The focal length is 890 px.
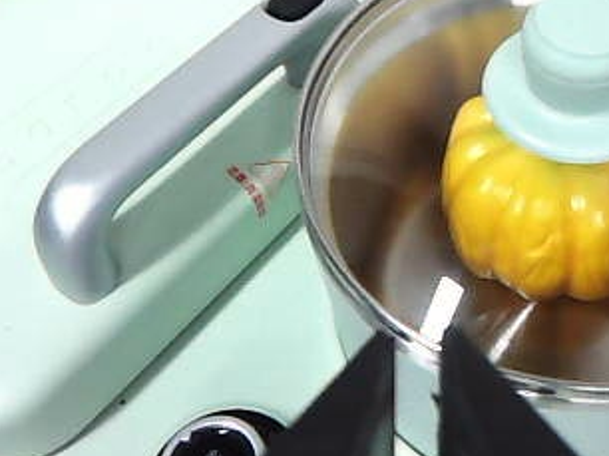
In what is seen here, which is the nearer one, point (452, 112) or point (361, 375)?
point (361, 375)

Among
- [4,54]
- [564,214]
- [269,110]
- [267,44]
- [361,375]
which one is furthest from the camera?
[4,54]

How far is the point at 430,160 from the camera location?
32.3 centimetres

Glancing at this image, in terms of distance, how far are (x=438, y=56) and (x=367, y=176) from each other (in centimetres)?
5.0

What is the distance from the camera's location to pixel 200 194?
0.32 metres

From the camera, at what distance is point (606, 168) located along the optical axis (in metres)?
0.28

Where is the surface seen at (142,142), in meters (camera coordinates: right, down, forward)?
(-0.050, -0.027, 0.287)

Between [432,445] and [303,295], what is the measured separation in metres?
0.08

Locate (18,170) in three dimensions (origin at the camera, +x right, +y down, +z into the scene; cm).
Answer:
(-10.1, -2.1, 33.6)

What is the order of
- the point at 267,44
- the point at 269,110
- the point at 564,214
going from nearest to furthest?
the point at 564,214
the point at 267,44
the point at 269,110

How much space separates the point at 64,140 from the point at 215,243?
0.237 feet

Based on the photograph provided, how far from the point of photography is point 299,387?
312 mm

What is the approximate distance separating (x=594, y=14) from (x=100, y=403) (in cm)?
20.1

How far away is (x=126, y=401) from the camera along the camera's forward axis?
0.32 meters

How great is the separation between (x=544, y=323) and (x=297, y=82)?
4.90 inches

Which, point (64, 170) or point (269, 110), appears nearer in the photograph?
point (64, 170)

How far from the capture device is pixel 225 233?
0.32m

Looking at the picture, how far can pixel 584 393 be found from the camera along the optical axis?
210 millimetres

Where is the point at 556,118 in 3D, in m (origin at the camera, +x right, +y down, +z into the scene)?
(0.064, -0.028, 0.222)

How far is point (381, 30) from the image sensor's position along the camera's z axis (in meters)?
0.29

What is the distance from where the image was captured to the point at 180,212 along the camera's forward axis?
12.33 inches

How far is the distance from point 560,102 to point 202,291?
0.15 metres
